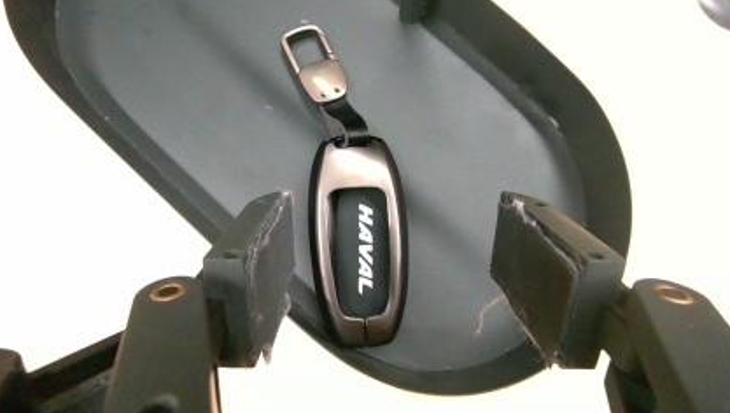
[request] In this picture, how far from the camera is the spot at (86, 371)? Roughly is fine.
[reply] 64 mm
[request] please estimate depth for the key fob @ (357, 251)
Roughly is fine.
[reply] 158 mm
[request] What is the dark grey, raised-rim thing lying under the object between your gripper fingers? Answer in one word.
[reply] Tray
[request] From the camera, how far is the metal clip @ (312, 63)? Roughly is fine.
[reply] 183 mm
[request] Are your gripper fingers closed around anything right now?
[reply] No, they're open.
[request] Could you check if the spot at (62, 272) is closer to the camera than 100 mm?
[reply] no
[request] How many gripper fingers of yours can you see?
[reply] You can see two gripper fingers.
